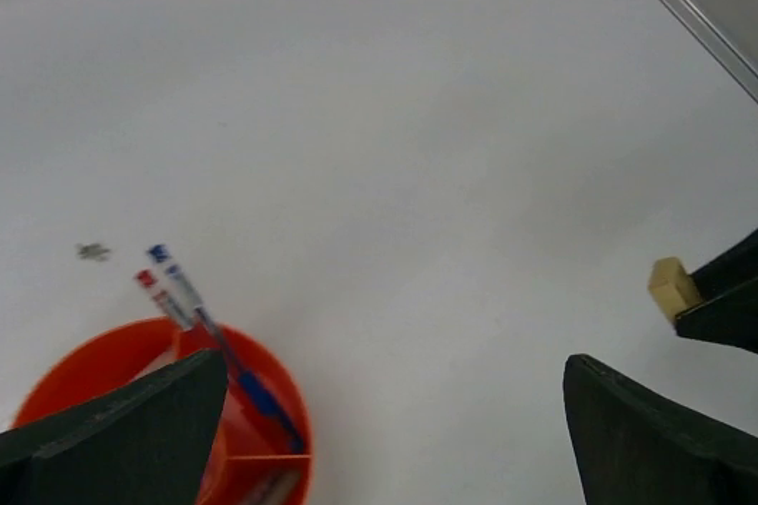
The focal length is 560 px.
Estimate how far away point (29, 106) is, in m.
0.42
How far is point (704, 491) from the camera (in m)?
0.08
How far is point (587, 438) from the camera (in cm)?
12.9
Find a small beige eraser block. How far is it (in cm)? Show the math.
Position in the image: (672, 289)
Edges: (655, 261), (685, 309)
Apparent span = sqrt((685 - 655)**2 + (309 - 261)**2) = 57 px
Physical span ~ 2.8 cm
Distance from the camera = focal length * physical span / apparent span = 560 * 2.8 / 57 = 27.5 cm
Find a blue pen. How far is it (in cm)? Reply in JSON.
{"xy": [261, 396], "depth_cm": 31.4}
